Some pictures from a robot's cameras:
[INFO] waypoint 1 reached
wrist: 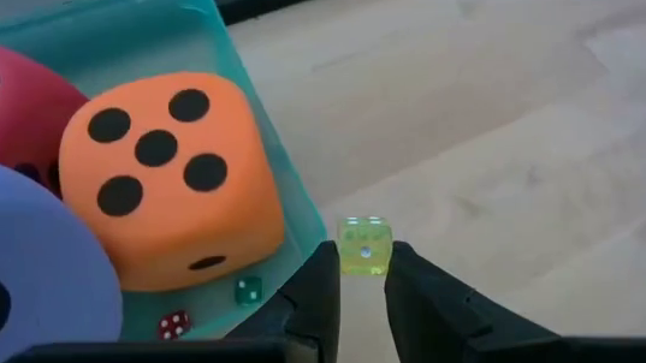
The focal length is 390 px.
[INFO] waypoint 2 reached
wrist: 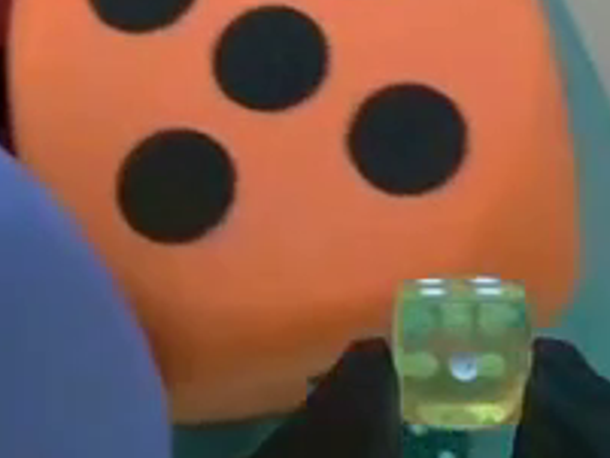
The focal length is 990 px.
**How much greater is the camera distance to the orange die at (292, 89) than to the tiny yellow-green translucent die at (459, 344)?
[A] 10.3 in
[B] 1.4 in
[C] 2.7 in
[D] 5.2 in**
[B] 1.4 in

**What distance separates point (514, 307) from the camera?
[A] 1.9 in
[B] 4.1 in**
[B] 4.1 in

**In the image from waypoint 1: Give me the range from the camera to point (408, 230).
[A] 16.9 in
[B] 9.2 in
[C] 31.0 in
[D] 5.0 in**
[B] 9.2 in

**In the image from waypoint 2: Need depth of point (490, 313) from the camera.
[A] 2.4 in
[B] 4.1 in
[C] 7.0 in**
[B] 4.1 in

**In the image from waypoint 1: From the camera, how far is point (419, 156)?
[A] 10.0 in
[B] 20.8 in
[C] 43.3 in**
[A] 10.0 in

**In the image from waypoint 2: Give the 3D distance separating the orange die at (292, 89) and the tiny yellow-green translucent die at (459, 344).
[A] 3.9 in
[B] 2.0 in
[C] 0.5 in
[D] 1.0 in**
[B] 2.0 in

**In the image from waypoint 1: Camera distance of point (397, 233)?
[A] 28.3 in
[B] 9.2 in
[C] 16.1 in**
[B] 9.2 in

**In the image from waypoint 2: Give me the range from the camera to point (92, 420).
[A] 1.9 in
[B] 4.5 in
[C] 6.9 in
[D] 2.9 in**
[B] 4.5 in

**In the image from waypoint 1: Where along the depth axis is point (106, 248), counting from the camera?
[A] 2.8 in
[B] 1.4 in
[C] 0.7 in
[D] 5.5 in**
[D] 5.5 in

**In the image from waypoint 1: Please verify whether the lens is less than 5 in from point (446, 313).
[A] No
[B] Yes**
[B] Yes

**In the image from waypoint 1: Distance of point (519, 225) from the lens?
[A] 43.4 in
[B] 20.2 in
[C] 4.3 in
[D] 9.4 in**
[D] 9.4 in

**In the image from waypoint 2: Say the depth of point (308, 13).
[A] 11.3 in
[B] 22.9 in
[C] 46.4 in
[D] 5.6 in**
[D] 5.6 in

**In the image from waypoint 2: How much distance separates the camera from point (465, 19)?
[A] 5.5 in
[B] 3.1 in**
[A] 5.5 in

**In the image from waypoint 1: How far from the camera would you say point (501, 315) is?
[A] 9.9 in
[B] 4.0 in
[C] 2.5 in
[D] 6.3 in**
[C] 2.5 in

